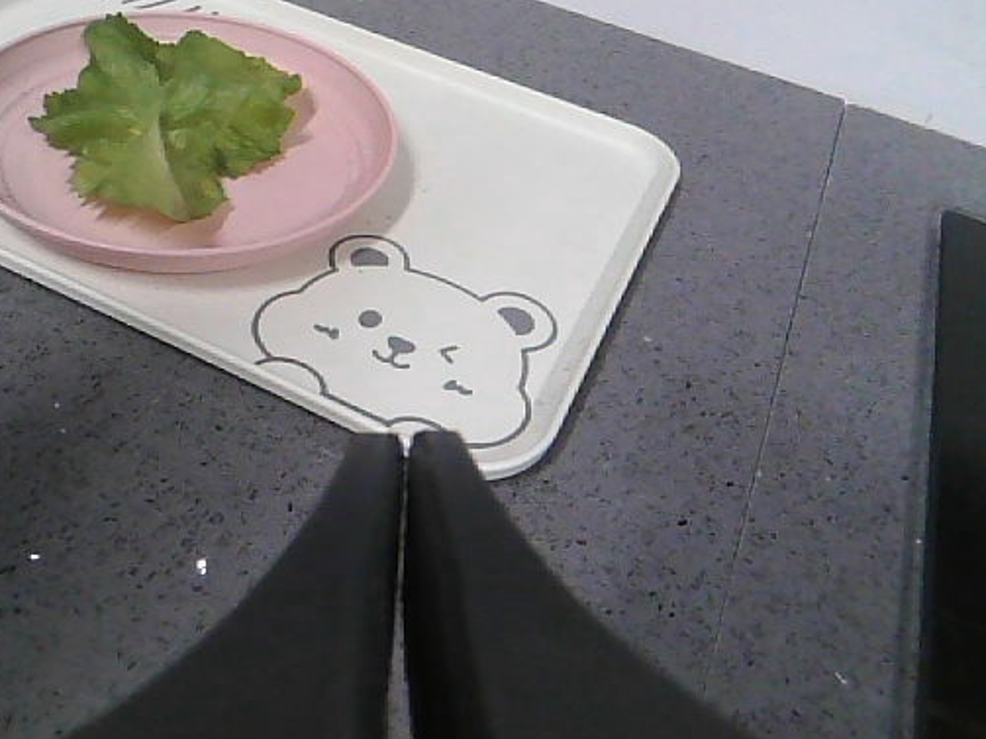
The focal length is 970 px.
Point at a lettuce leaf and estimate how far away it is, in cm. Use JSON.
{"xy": [159, 120], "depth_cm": 43.1}
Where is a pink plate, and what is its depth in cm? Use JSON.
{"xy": [338, 155], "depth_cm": 46.5}
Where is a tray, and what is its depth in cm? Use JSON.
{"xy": [455, 306], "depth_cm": 40.5}
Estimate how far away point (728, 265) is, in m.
0.464
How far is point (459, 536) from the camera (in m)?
0.090
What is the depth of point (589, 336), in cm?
40.0
